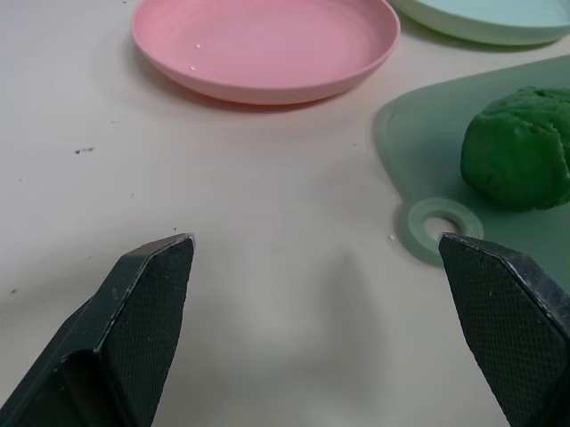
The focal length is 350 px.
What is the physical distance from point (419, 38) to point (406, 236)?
0.208 meters

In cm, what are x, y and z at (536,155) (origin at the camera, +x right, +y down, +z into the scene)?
(10.0, -2.4, 13.8)

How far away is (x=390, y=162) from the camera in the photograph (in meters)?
0.194

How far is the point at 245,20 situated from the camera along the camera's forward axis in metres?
0.295

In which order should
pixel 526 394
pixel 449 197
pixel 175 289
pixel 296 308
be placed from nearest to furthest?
pixel 526 394
pixel 175 289
pixel 296 308
pixel 449 197

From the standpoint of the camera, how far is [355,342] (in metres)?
0.132

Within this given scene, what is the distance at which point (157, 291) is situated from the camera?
7.5 centimetres

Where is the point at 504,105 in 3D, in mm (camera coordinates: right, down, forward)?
(96, -48, 151)

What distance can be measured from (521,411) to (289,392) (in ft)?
0.237

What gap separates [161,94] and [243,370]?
18.6 cm

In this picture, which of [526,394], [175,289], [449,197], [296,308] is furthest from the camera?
[449,197]

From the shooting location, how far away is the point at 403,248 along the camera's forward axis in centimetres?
15.9

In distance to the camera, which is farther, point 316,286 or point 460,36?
point 460,36

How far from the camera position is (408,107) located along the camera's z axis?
0.226m

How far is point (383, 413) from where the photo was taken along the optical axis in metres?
0.114

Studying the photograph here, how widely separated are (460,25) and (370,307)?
24.3 cm

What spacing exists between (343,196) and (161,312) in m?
0.121

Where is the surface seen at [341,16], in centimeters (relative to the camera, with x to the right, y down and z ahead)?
(4.8, -17.0, 29.8)

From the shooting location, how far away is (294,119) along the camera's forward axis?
22.0cm

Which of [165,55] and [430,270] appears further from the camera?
[165,55]

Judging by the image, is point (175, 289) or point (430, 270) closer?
point (175, 289)

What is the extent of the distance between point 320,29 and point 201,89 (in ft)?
0.429

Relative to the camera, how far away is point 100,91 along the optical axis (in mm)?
232
